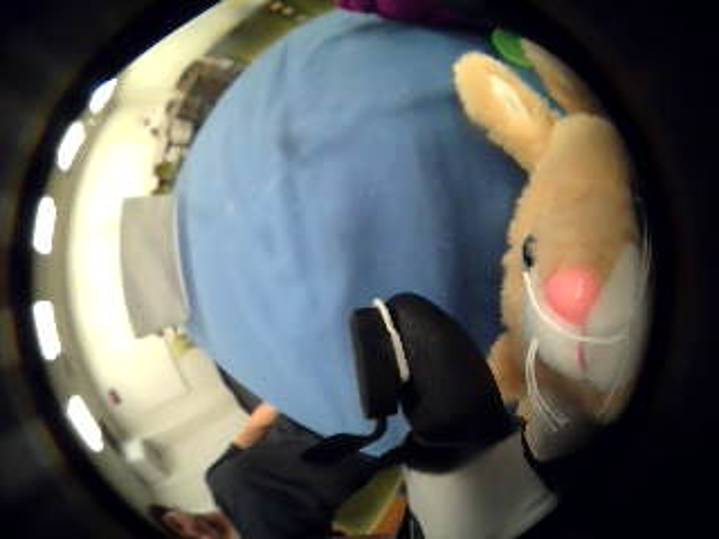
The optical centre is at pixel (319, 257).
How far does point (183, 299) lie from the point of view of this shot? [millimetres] 354
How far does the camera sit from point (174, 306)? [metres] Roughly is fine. 0.33
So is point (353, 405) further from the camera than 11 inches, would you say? Nope
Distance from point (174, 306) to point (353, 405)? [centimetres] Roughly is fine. 44
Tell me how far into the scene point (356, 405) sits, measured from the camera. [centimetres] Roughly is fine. 12
